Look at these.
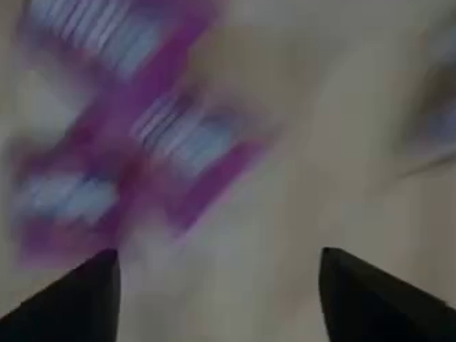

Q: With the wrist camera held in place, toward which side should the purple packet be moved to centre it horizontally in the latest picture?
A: right
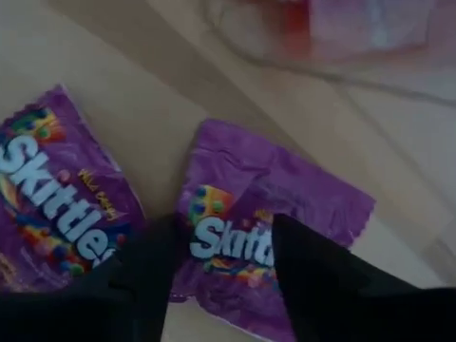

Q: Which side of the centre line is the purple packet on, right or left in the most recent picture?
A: left
